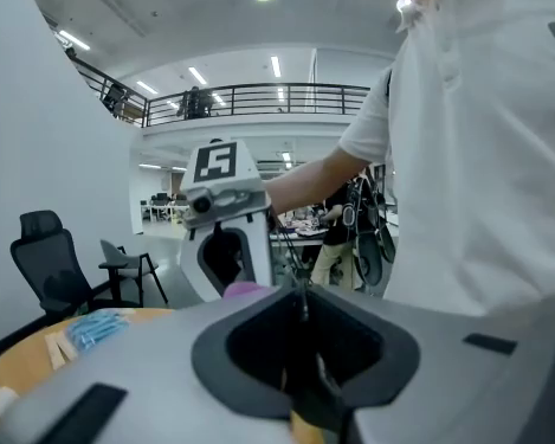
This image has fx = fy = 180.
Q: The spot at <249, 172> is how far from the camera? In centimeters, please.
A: Roughly 18.3 cm
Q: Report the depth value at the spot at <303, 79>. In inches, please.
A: Roughly 149.6 in
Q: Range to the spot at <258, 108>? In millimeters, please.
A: Roughly 3626 mm
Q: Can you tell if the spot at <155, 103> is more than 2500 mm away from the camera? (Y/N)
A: Y
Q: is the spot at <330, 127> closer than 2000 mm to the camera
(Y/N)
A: N
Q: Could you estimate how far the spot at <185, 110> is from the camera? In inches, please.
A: Roughly 144.5 in
